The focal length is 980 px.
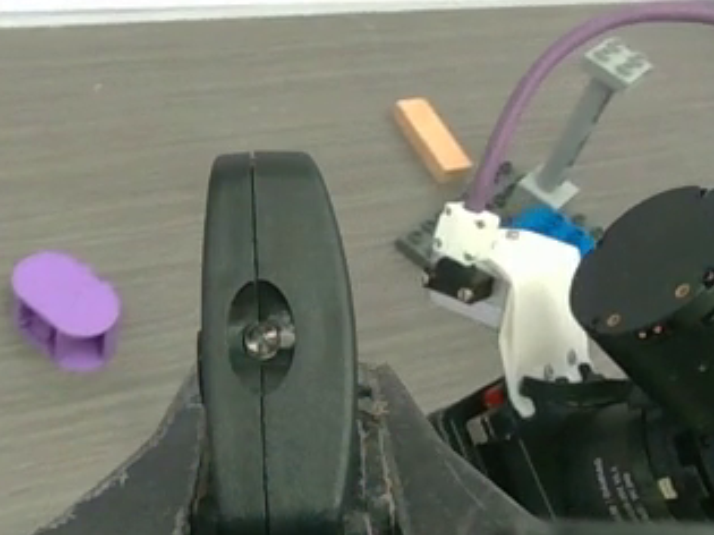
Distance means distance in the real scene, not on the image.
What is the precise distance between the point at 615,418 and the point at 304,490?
11.04 inches

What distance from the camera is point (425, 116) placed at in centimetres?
71.6

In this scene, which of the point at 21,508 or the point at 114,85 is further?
the point at 114,85

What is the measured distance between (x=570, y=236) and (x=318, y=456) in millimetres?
545

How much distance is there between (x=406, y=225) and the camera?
25.88 inches

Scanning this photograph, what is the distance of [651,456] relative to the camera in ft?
1.078

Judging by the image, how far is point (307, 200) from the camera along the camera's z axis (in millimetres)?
91

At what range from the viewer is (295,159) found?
93mm

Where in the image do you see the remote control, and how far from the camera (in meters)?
(277, 350), 0.087 meters

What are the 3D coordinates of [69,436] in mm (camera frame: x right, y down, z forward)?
(-146, 86, 492)

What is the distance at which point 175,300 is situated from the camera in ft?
1.856

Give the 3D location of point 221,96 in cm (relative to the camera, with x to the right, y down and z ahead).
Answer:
(-9.8, -12.3, 69.7)

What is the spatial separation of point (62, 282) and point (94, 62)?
23.5 cm

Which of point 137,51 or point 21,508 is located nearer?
point 21,508

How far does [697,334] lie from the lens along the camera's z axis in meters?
0.265

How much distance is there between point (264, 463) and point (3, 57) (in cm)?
65.0

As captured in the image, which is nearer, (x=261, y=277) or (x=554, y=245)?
(x=261, y=277)

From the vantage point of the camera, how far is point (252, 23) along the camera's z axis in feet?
2.510
